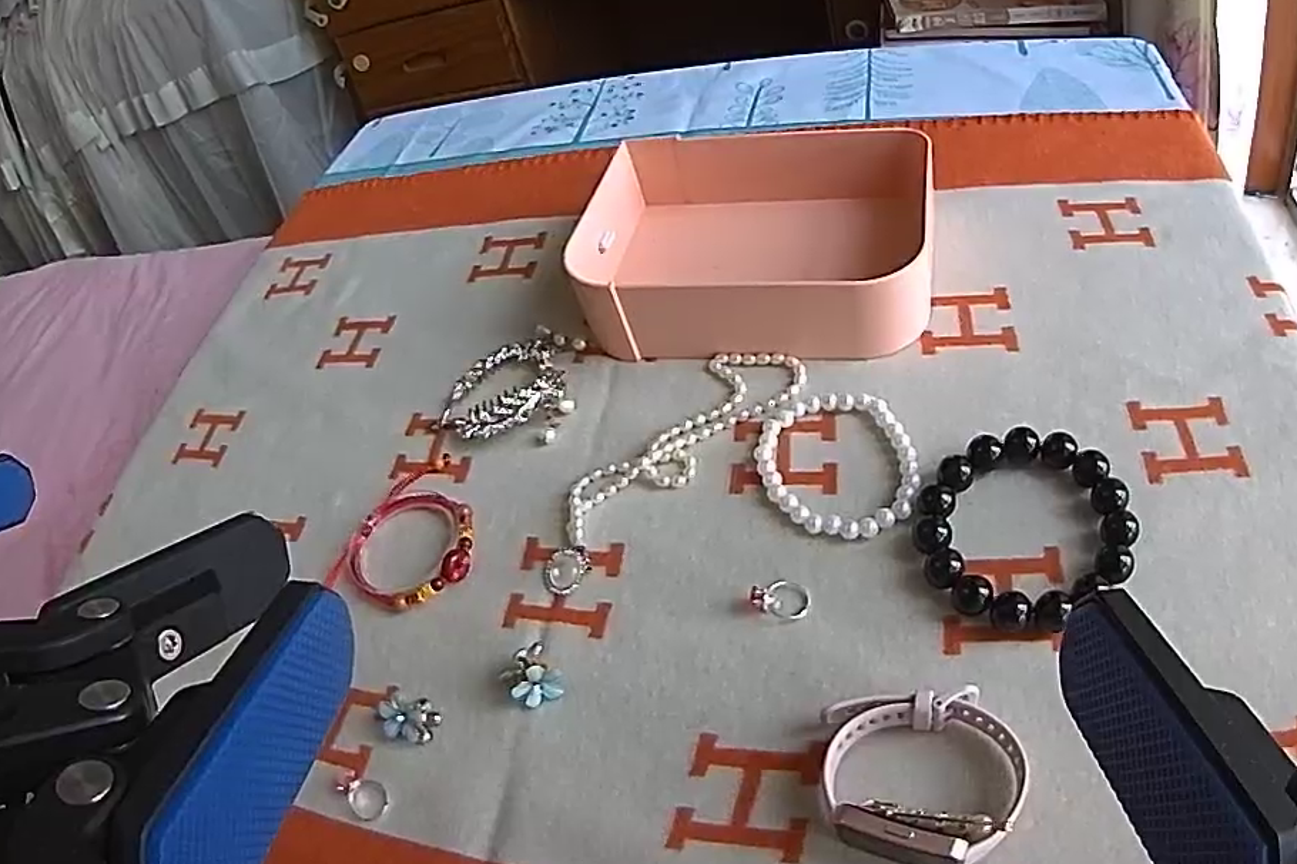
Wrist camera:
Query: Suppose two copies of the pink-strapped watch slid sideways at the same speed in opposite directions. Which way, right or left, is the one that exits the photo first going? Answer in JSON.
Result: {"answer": "right"}
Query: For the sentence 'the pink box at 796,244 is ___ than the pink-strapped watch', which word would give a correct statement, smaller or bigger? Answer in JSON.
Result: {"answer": "bigger"}
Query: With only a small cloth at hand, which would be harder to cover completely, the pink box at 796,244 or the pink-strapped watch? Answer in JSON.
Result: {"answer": "the pink box"}
